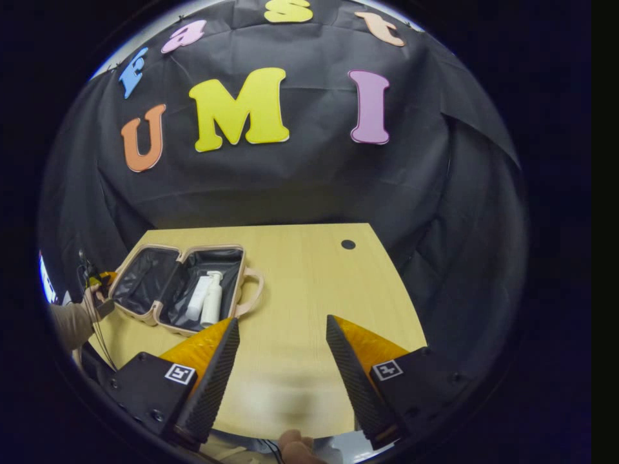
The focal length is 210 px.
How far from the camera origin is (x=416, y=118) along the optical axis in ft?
2.061

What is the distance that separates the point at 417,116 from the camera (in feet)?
2.044

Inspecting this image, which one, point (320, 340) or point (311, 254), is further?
point (311, 254)

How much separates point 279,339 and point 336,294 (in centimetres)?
21.2

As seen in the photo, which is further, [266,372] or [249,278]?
[249,278]

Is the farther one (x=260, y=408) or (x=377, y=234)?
(x=377, y=234)

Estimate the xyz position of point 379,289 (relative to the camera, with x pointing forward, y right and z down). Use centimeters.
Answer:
(57.5, 20.9, 18.4)

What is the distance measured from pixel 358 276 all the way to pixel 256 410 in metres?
0.498

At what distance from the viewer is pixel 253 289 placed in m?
0.561

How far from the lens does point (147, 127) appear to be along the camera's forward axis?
0.553m

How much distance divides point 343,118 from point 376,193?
345 millimetres

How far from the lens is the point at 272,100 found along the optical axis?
22.06 inches

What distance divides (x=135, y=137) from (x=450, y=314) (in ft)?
5.593

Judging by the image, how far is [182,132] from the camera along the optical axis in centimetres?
59.5

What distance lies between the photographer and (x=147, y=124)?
0.545 m

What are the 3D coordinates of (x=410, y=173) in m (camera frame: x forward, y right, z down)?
(0.759, 0.411, -0.274)

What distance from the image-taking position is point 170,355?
74 millimetres

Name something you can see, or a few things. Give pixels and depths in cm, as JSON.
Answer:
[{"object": "table", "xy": [307, 290], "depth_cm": 57.2}, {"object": "suitcase", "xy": [153, 283], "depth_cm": 48.5}]
